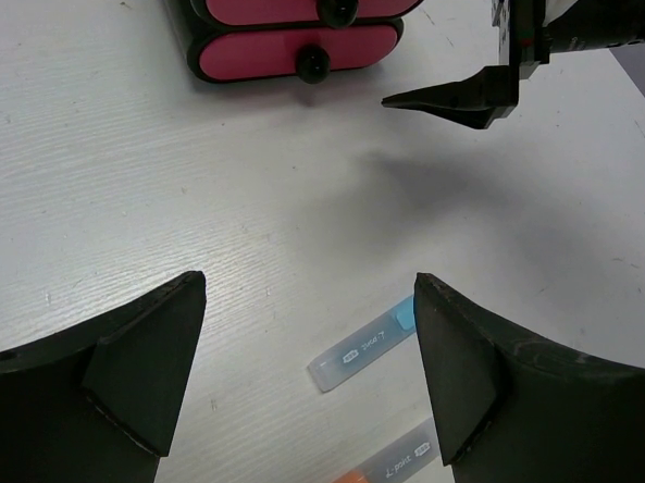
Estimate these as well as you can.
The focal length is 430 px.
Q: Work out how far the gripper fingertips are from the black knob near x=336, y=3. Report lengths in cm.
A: 22.8 centimetres from the fingertips.
